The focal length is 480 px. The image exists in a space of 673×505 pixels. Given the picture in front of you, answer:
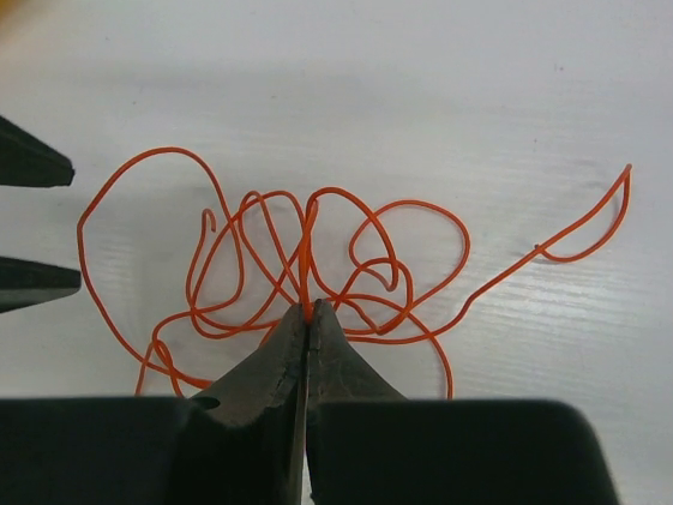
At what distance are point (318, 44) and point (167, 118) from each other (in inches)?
3.03

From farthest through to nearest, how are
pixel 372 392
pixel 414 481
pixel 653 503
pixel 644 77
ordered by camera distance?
1. pixel 644 77
2. pixel 653 503
3. pixel 372 392
4. pixel 414 481

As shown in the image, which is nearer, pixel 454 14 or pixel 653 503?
pixel 653 503

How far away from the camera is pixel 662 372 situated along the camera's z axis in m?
0.178

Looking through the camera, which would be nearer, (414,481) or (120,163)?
(414,481)

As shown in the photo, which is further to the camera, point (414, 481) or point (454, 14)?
point (454, 14)

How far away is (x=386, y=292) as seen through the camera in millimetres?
194

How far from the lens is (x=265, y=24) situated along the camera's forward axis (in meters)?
0.218

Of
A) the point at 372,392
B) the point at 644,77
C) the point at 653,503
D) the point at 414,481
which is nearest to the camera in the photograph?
the point at 414,481

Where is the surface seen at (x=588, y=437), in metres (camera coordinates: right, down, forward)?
(0.018, 0.013, 0.033)

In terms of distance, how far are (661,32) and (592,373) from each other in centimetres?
14.3

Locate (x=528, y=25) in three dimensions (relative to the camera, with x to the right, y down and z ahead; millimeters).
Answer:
(83, -98, 204)

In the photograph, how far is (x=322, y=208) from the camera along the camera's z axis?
7.95 inches

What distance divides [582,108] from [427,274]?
9.4 cm

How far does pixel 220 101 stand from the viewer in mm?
215

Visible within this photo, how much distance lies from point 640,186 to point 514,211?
0.050 metres

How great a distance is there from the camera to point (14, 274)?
0.405 ft

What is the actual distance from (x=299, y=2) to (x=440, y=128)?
0.090 m

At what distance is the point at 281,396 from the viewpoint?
77 mm

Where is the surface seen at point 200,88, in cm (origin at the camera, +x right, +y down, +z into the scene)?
(-6.3, -7.6, 21.7)

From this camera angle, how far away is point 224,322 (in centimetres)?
19.9

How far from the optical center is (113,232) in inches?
8.31

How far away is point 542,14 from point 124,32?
0.634 feet
